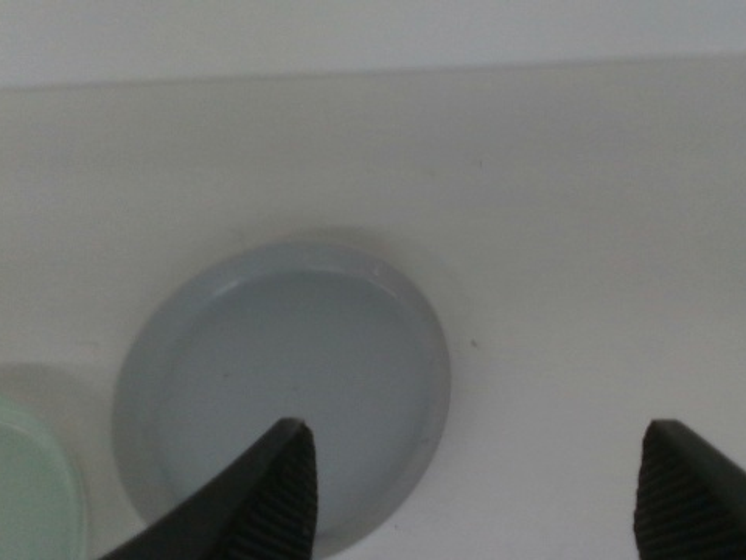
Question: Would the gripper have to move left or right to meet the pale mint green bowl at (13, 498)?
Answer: Left

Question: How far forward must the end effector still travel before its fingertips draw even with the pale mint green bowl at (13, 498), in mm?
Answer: 216 mm

